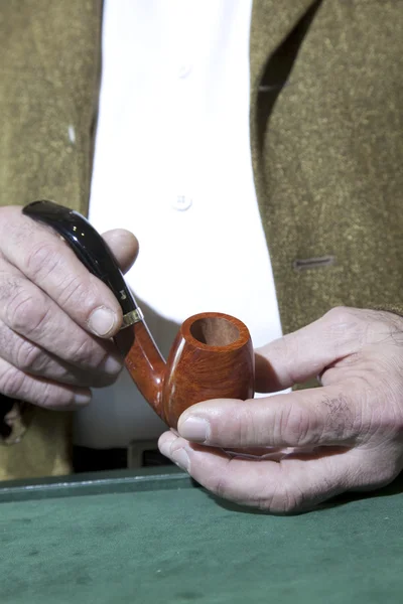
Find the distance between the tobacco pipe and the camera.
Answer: Somewhere near 0.391 m.
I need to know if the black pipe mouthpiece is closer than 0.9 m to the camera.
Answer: Yep
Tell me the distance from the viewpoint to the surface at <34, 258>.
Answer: Depth: 0.428 m.
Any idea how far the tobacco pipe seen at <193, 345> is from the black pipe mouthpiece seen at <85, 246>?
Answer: That's roughly 0.074 m.
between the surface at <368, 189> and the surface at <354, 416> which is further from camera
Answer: The farther one is the surface at <368, 189>.
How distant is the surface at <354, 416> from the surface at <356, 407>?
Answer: The distance is about 0.004 m.
